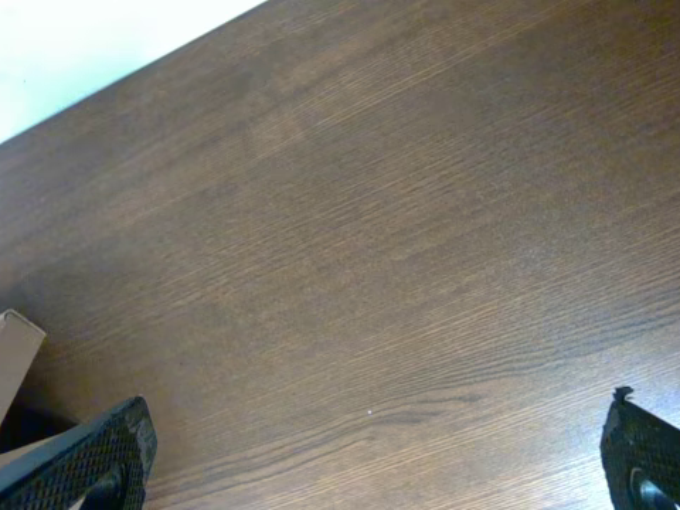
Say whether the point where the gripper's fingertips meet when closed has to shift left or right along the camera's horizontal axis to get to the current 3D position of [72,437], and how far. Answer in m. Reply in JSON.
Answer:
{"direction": "left", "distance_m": 0.051}

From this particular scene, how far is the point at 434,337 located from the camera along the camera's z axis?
0.390m

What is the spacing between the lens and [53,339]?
1.604 ft

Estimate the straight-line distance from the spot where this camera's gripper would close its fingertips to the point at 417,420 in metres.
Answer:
0.317

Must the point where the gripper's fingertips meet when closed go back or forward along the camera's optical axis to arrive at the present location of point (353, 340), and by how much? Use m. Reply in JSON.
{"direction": "forward", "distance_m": 0.313}

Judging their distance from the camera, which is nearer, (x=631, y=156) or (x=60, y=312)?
(x=631, y=156)

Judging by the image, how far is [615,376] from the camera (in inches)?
13.77

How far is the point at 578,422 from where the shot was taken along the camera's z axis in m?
0.354

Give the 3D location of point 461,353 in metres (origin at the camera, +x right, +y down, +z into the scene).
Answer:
(0.103, 0.084, 0.383)

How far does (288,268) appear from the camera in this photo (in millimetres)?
430

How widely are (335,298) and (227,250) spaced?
4.55 inches

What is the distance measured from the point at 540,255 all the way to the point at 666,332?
114 mm

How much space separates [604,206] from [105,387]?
49.0 cm

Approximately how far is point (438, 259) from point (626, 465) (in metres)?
0.317

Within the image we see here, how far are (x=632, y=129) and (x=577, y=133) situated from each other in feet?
0.145

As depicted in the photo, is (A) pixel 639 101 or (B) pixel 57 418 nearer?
(A) pixel 639 101

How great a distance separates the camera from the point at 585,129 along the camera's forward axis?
37.2cm

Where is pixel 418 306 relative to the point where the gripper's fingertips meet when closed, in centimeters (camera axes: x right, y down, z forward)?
(6.1, 1.0, 30.1)

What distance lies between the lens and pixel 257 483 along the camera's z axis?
420 millimetres

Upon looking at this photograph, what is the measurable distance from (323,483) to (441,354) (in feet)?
0.504

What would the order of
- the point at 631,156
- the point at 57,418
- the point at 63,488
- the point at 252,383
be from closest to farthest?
the point at 63,488 < the point at 631,156 < the point at 252,383 < the point at 57,418

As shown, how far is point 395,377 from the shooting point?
0.396 m

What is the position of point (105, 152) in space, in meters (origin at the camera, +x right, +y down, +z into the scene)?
(-0.240, -0.106, 0.494)

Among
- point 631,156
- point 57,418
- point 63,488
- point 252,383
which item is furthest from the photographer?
point 57,418

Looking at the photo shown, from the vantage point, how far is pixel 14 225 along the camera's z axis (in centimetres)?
51.5

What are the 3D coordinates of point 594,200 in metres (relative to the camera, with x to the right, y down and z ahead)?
(0.213, -0.046, 0.366)
